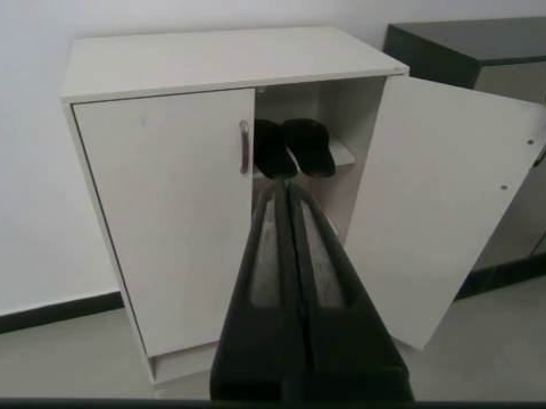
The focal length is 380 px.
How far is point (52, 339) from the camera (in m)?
1.086
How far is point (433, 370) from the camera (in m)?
1.133
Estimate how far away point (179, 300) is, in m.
0.796
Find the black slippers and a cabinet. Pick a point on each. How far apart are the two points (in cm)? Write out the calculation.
Black slippers: at (294, 145), depth ~ 82.5 cm
Cabinet: at (223, 57), depth ~ 61.3 cm
Offset across the image ~ 17.5 cm
Depth offset = 82.5 - 61.3 = 21.2 cm
Distance = sqrt(offset across the image**2 + depth offset**2) = sqrt(17.5**2 + 21.2**2) = 27.5 cm
